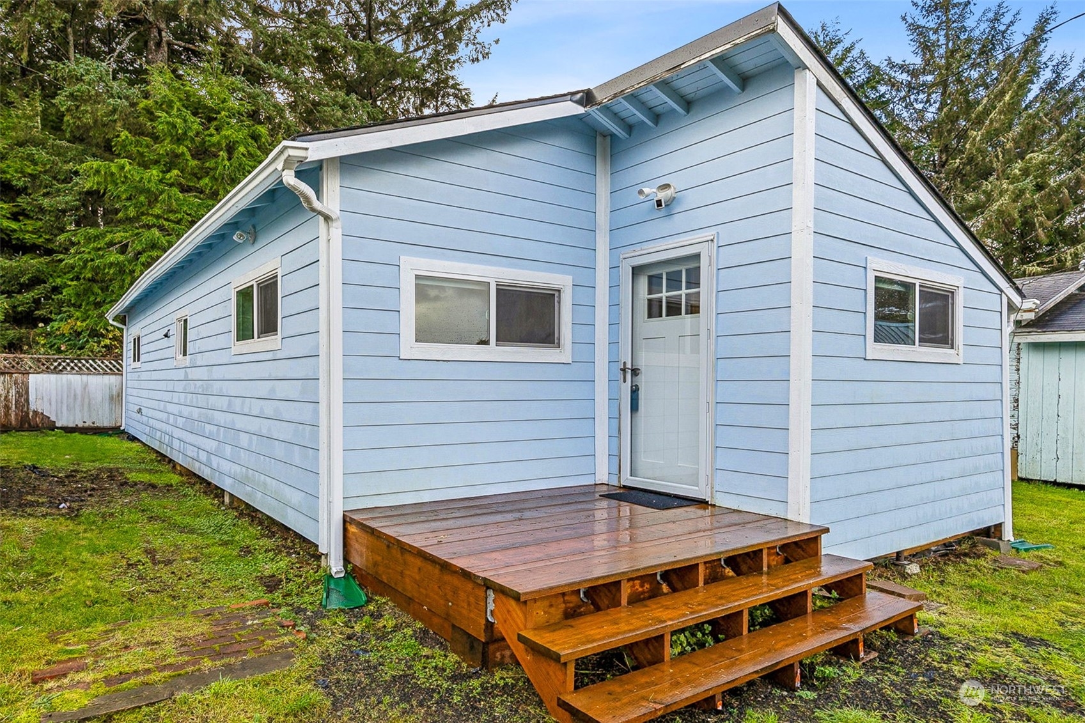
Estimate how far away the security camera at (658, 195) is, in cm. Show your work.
Opposite edges: (638, 196), (675, 188)
Real size ≈ 28.1 cm
Apparent size = √((675 − 638)² + (196 − 188)²) = 38 px
Focal length ≈ 610 px
Distance = focal length × real size ÷ apparent size = 610 × 28.1 ÷ 38 = 451.1 cm
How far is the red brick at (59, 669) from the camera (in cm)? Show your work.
Opposite edges: (31, 677), (87, 661)
Real size ≈ 25.2 cm
Apparent size = √((87 − 31)² + (677 − 661)²) = 58 px
Distance = focal length × real size ÷ apparent size = 610 × 25.2 ÷ 58 = 265.0 cm
